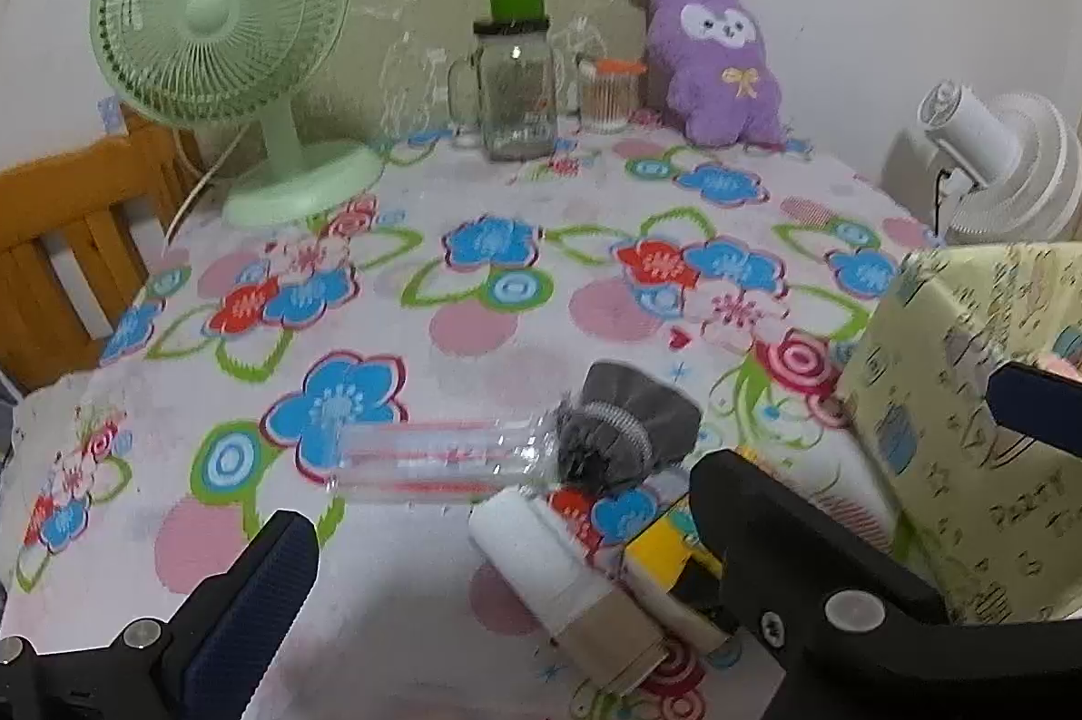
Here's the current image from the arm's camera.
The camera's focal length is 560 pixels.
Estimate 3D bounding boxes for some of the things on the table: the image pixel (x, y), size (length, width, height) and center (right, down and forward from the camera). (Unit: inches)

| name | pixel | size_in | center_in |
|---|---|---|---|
| clear plastic package | [458, 462] | [3.9, 1.2, 0.9] | [-1.7, 1.9, 9.5] |

